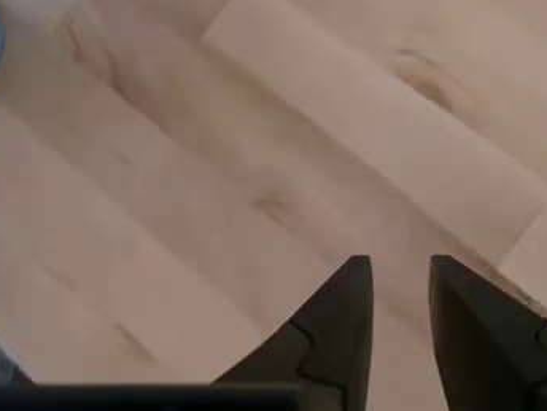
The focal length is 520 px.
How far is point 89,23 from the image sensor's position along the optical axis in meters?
0.304

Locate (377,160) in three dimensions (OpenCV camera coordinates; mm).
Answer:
(50, -22, 242)

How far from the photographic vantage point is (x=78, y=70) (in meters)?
0.304

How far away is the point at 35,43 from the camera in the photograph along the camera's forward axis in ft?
1.036

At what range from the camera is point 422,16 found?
238 millimetres

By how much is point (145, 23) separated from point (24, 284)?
156 millimetres

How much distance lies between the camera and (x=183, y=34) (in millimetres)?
283

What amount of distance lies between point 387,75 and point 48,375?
0.773ft

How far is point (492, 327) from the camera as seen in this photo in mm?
70

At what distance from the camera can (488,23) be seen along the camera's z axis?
22.7 cm

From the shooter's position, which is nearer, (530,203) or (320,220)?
(530,203)

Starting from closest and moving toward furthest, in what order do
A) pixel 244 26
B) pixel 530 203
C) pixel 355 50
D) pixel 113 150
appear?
pixel 530 203 < pixel 355 50 < pixel 244 26 < pixel 113 150

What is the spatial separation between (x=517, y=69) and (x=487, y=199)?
6.2cm

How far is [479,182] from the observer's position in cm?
22.5

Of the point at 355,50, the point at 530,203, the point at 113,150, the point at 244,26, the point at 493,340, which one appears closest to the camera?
the point at 493,340

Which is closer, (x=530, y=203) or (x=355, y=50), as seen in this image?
(x=530, y=203)

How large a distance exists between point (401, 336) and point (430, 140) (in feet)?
0.301

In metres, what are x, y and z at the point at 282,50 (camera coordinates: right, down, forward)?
(0.005, -0.079, 0.262)

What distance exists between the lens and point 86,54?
30.3 cm

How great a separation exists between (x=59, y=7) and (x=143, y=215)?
133 millimetres

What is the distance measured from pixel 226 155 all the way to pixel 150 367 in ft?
0.373

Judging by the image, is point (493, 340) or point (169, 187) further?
point (169, 187)

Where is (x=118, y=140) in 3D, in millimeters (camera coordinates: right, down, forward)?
(-81, -35, 292)
